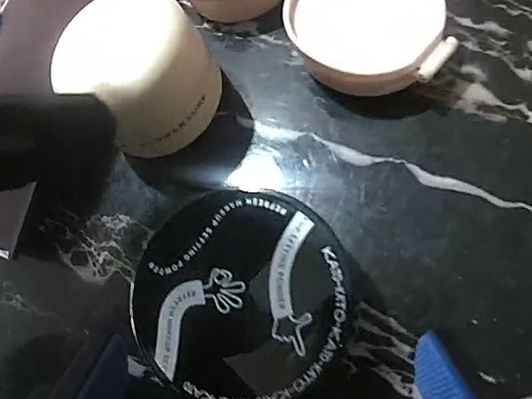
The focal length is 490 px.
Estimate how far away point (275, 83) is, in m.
0.19
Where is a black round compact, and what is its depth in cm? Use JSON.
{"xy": [241, 302], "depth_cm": 13.4}
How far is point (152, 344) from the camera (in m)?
0.14
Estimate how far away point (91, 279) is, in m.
0.18
